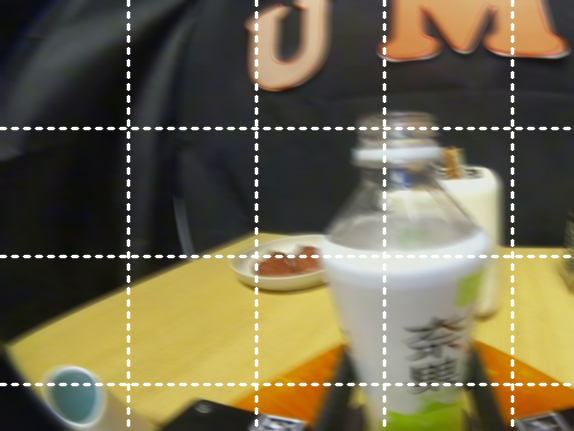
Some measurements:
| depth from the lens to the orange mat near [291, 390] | 4 inches. |
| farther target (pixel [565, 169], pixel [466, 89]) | Pixel [466, 89]. |
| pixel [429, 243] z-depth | 3 inches. |
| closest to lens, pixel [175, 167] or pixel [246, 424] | Pixel [246, 424]. |
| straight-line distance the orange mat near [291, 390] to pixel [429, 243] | 3 inches. |
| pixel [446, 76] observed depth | 18 inches. |
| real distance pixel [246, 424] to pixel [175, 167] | 38 inches. |
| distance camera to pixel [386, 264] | 3 inches. |
